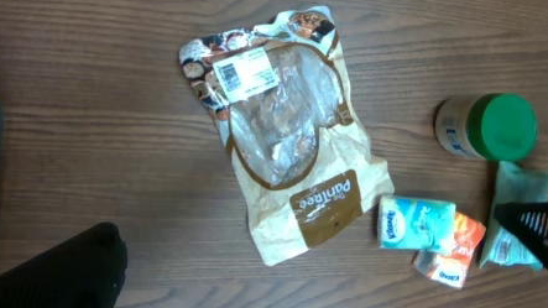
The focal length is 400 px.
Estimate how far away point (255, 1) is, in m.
0.402
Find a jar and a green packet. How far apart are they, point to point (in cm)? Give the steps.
Jar: at (485, 125), depth ≈ 37.5 cm
Green packet: at (523, 186), depth ≈ 44.7 cm
Offset across the image ≈ 10.1 cm
Depth offset = 44.7 − 37.5 = 7.2 cm
Total distance = √(offset across the image² + depth offset²) = √(10.1² + 7.2²) = 12.4 cm
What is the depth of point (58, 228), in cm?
34.9
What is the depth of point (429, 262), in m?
0.421
